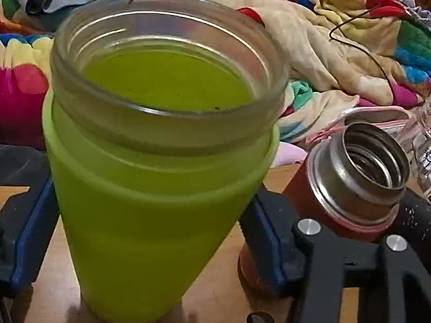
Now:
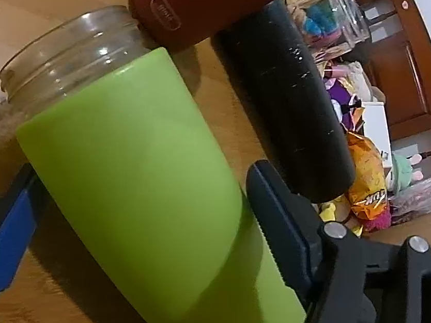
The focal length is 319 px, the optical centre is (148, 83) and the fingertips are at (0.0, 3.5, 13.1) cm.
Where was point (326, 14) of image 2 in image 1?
[425, 142]
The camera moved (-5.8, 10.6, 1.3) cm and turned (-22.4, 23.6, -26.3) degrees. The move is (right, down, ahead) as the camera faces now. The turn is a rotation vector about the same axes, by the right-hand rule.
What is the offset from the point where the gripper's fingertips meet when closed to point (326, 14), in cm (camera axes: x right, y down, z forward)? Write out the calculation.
In image 1: (425, 142)
Lens distortion: too large to triangulate
Estimated depth ≈ 25.9 cm
Right of the camera ≈ 16.6 cm
Down from the camera ≈ -6.5 cm
From the fingertips = (right, down, depth) - fingertips = (16.6, -6.5, 25.9) - (0.0, 3.5, 13.1) = (16.6, -10.0, 12.8) cm
Between the fingers? no
